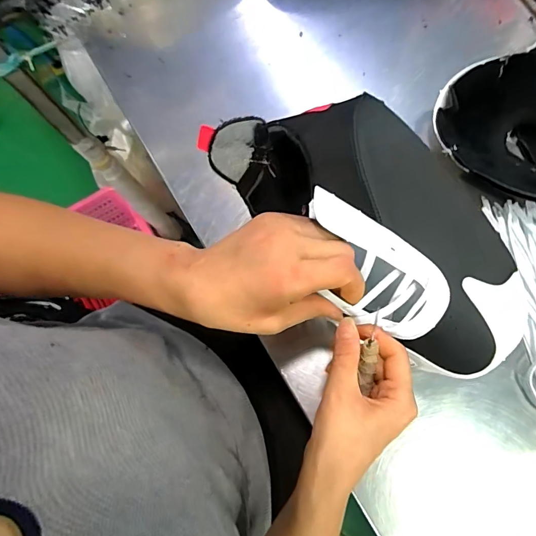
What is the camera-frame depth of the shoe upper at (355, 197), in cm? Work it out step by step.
Opposite edges: (243, 116), (488, 371)
Real span parallel to the image plane ≈ 26.4 cm
Span in pixels = √((488 − 243)² + (371 − 116)²) = 354 px
Focal length ≈ 380 px
Distance = focal length × real span / span in pixels = 380 × 26.4 / 354 = 28.3 cm
